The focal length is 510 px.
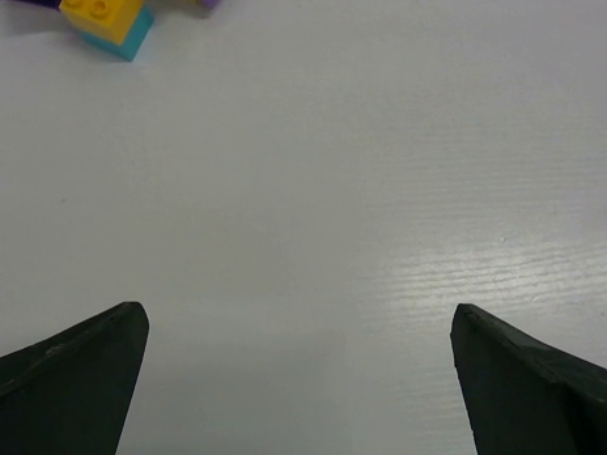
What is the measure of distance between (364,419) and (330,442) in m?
0.023

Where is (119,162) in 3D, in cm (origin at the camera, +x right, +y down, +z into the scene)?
(-11.1, -3.9, 31.3)

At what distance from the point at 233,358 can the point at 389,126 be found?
6.55 inches

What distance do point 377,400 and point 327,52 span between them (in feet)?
0.696

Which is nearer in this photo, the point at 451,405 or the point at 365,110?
the point at 451,405

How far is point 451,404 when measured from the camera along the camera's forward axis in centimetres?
28.0

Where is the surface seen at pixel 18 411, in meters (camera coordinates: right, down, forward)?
(-0.049, 0.032, 0.087)

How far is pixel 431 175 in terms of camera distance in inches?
12.09

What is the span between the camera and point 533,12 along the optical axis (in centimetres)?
32.7

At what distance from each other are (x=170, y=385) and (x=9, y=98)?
0.665 ft

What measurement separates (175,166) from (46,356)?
220mm

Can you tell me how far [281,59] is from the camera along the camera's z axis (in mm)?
324

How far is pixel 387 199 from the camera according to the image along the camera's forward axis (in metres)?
0.305

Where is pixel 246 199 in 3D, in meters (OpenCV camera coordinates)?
(-0.034, -0.016, 0.307)

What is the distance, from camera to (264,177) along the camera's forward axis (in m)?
0.309

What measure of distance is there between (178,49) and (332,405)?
9.29 inches

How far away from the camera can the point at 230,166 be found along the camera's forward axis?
12.23 inches

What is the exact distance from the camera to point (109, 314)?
5.24 inches

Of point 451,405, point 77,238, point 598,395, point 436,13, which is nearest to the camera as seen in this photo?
point 598,395

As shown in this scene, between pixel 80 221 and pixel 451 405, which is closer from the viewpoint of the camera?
pixel 451 405

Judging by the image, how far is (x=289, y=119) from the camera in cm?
31.6

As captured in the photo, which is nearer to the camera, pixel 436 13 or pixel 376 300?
pixel 376 300

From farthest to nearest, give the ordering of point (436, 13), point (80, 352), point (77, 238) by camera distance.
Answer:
point (436, 13) → point (77, 238) → point (80, 352)
